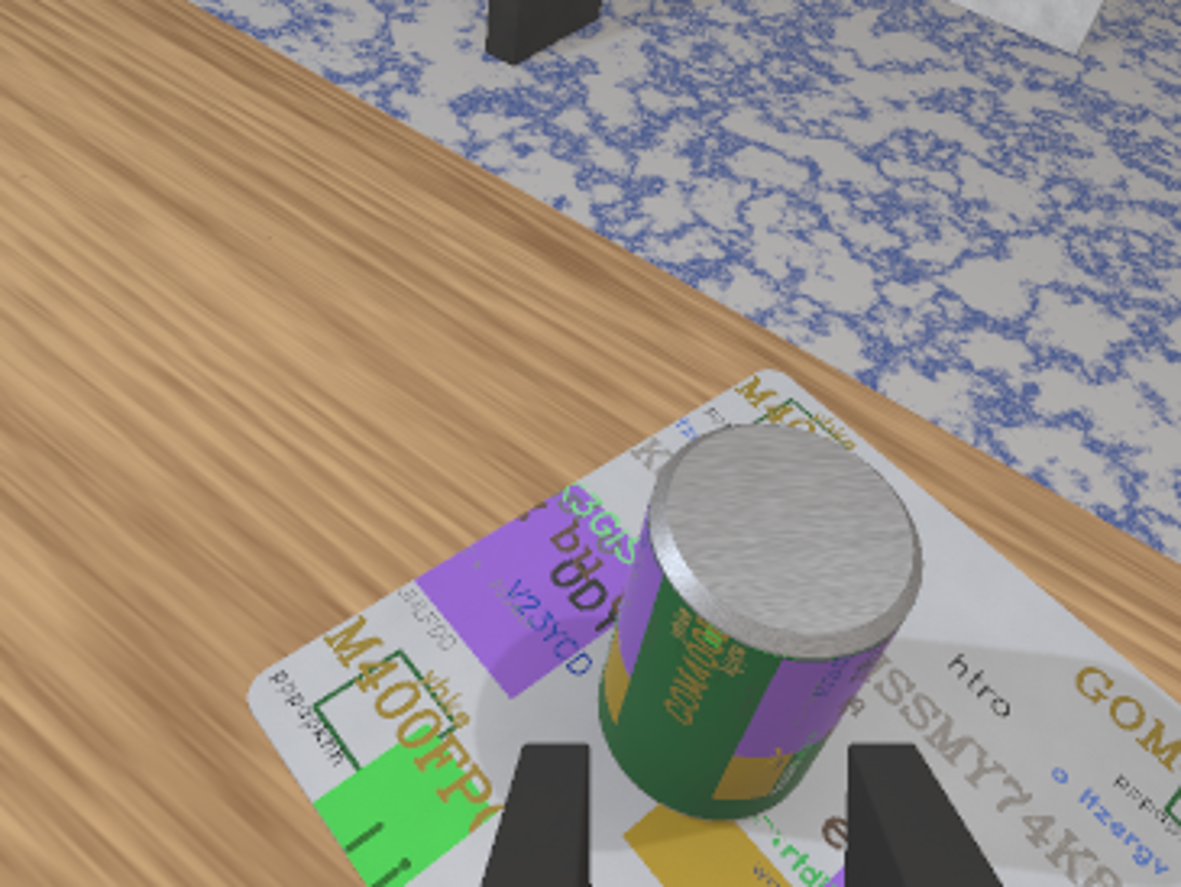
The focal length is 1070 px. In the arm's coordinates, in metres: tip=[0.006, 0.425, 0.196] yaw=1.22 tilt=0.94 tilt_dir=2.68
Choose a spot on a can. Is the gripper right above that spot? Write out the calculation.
Can: pixel (752, 616)
Going straight down, the gripper lands: below the picture
Gap right in the picture ≈ 0.034 m
Gap up in the picture ≈ 0.087 m
Picture right, in the arm's axes = (cos(yaw), sin(yaw)) = (cos(1.22), sin(1.22)) = (0.344, 0.939)
Picture up, in the arm's axes = (-sin(yaw), cos(yaw)) = (-0.939, 0.344)
Move = gap right * picture right + gap up * picture up = 0.034 * (0.344, 0.939) + 0.087 * (-0.939, 0.344) = (-0.070, 0.062) m
Goal = tip + move = (0.006, 0.425) + (-0.070, 0.062) = (-0.064, 0.487) m
Length of the move = sqrt((-0.070)^2 + 0.062^2) = 0.094 m
Lined up (within 0.02 m)? 0.094 >= 0.02, so no
